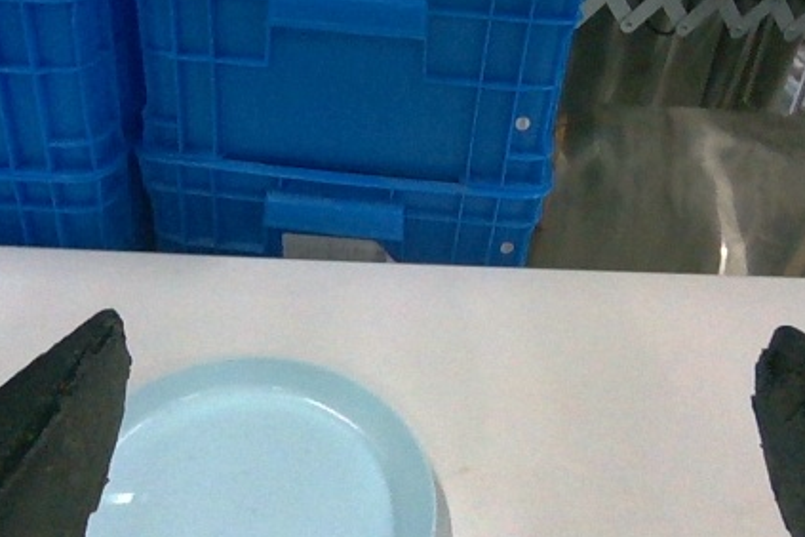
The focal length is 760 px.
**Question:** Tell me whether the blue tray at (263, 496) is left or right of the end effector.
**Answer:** Left

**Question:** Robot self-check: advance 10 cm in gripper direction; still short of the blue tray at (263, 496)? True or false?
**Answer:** True

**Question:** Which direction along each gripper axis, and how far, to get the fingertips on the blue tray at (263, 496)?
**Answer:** 6.4 cm left, then 25.8 cm down, then 16.6 cm forward

